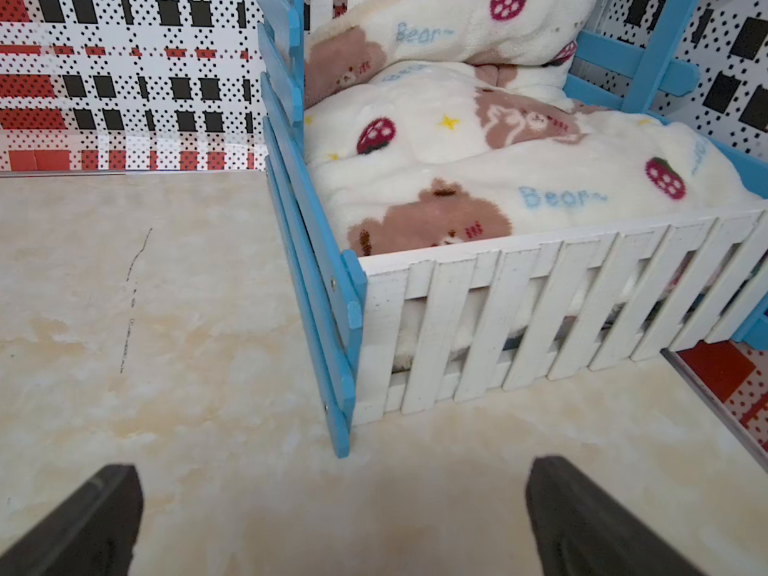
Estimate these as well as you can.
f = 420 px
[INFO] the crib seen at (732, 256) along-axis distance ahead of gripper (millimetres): 152
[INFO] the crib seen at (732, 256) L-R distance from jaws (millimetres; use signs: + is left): -228
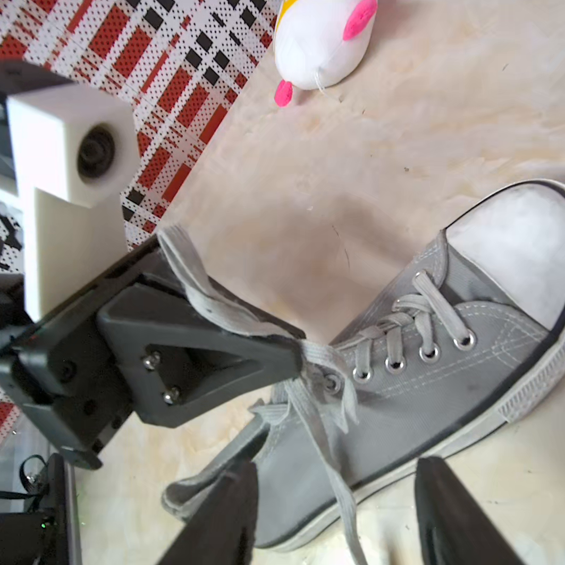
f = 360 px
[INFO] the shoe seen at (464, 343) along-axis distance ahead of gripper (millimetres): 73
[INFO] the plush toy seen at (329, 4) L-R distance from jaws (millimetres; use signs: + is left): 4
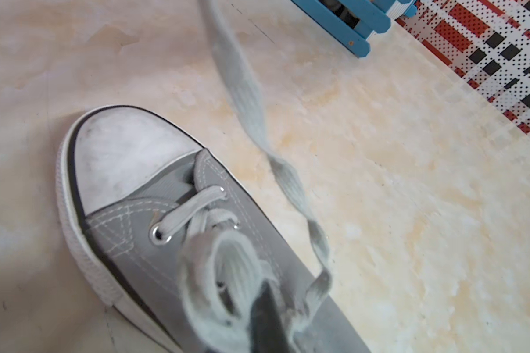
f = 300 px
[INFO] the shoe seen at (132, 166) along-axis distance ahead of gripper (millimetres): 58
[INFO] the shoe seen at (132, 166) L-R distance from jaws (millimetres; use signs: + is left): 54
